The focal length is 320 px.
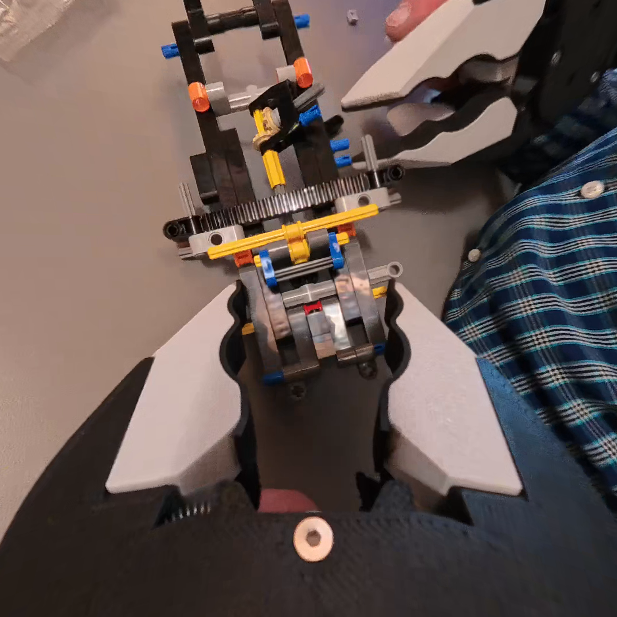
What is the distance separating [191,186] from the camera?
0.162m

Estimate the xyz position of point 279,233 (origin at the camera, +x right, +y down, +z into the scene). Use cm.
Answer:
(-1.2, -3.1, 13.4)

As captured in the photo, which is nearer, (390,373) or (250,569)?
(250,569)

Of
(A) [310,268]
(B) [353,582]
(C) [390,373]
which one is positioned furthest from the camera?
(C) [390,373]

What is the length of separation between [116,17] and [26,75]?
0.061m

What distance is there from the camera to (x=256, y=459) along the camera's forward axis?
14.0 centimetres

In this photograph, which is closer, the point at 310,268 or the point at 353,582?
the point at 353,582

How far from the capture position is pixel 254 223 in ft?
0.472

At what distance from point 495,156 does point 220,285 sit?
18.4 centimetres

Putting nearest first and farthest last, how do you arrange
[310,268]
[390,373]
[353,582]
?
[353,582], [310,268], [390,373]

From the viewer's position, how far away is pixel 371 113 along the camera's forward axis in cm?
25.7

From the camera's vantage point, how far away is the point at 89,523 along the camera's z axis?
5.5 cm

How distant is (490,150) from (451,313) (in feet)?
0.342

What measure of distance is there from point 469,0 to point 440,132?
0.050 meters

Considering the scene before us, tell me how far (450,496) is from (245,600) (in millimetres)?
40

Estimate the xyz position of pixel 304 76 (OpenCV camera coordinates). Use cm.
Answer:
(-0.1, -10.1, 14.2)

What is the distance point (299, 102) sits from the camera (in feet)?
0.461

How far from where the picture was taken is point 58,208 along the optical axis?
130 millimetres

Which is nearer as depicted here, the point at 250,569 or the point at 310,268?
the point at 250,569

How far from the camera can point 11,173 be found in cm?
12.5

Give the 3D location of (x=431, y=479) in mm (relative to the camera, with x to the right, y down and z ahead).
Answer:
(24, 34, 61)

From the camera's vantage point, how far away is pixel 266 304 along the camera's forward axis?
139 millimetres

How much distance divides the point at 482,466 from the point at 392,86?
0.160 meters
